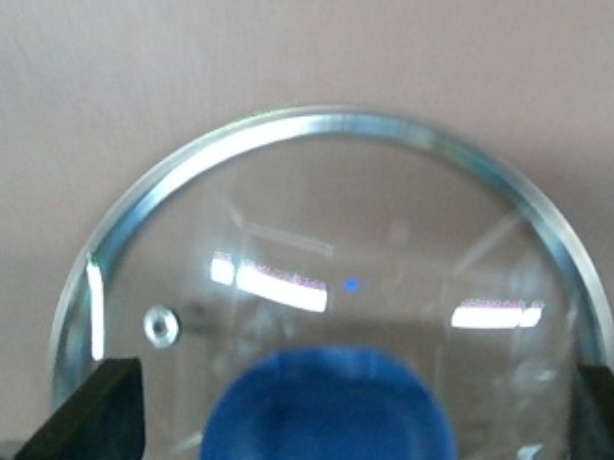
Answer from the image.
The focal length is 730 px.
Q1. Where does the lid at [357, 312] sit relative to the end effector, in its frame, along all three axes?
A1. The move that takes the tool tip to the lid at [357, 312], in its own frame, is 0.2 inches left, 0.0 inches up and 2.5 inches forward.

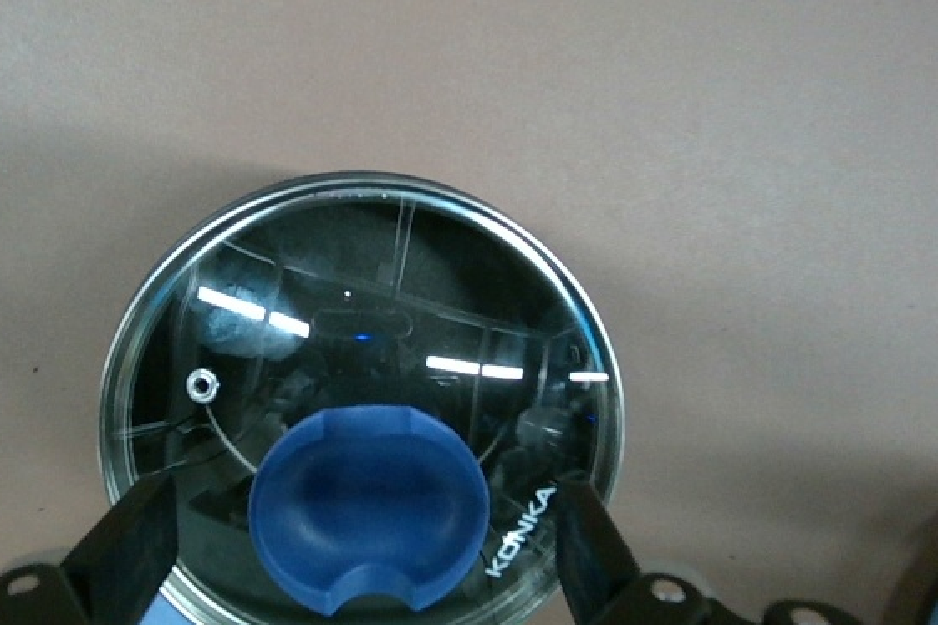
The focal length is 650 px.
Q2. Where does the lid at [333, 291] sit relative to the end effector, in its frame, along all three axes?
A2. The move that takes the tool tip to the lid at [333, 291], in its own frame, is 0.7 inches left, 1.9 inches up and 2.9 inches forward.

